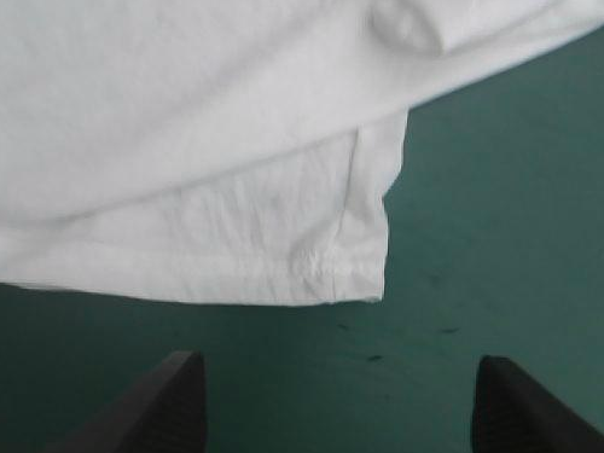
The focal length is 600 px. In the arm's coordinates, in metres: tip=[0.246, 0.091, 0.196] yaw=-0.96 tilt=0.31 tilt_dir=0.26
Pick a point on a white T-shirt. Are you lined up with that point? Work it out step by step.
White T-shirt: at (186, 140)
Where the gripper would land: (306, 302)
Error right in the picture ≈ -0.046 m
Error up in the picture ≈ 0.060 m
Picture right, in the arm's axes = (cos(yaw), sin(yaw)) = (cos(-0.96), sin(-0.96)) = (0.574, -0.819)
Picture up, in the arm's axes = (-sin(yaw), cos(yaw)) = (0.819, 0.574)
Move = error right × picture right + error up × picture up = -0.046 × (0.574, -0.819) + 0.060 × (0.819, 0.574) = (0.023, 0.072) m
Goal = tip + move = (0.246, 0.091) + (0.023, 0.072) = (0.269, 0.163) m
Length of the move = √(0.023² + 0.072²) = 0.076 m
Lined up (within 0.02 m)? 0.076 ≥ 0.02, so no
